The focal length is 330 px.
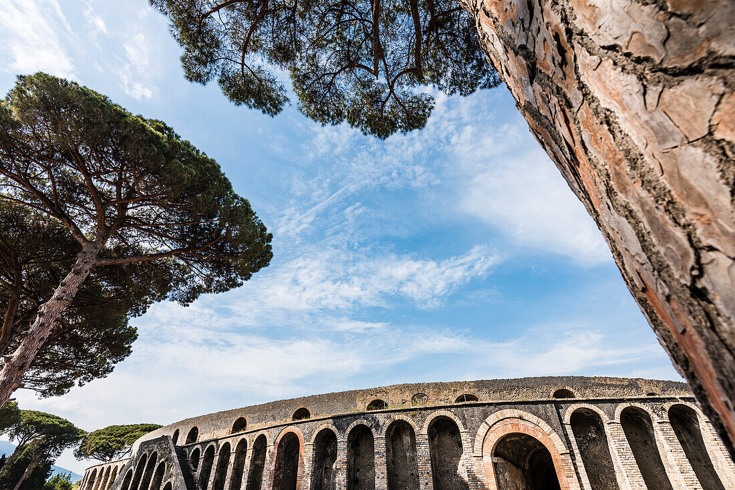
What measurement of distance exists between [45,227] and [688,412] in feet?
75.8

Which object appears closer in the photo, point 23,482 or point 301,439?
point 301,439

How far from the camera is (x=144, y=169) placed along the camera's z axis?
384 inches

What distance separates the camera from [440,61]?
7.87 meters

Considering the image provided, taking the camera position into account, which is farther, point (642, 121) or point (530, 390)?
point (530, 390)

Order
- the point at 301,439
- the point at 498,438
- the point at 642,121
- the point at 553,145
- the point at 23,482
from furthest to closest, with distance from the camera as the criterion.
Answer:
1. the point at 23,482
2. the point at 301,439
3. the point at 498,438
4. the point at 553,145
5. the point at 642,121

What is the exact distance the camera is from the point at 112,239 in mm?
12406

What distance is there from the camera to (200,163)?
1038cm

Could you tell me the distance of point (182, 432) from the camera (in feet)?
74.7

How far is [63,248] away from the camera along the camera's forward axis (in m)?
11.8

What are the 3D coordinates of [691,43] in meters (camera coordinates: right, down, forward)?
(0.58, -0.36, 0.60)

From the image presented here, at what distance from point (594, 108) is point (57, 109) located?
11822 millimetres

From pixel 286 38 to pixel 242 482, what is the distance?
58.2ft

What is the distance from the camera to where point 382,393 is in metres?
17.3

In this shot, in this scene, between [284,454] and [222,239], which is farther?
[284,454]

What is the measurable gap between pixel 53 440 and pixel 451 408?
134ft

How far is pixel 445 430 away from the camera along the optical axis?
42.3 feet

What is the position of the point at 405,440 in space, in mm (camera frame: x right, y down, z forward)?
(1539, 7831, 13375)

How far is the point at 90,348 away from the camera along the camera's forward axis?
45.3 ft

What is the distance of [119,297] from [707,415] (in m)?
15.8

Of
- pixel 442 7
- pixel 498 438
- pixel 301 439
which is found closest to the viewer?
pixel 442 7

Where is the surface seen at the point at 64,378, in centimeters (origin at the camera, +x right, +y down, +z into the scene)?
(-1303, 576, 1435)

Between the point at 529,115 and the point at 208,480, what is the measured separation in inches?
889
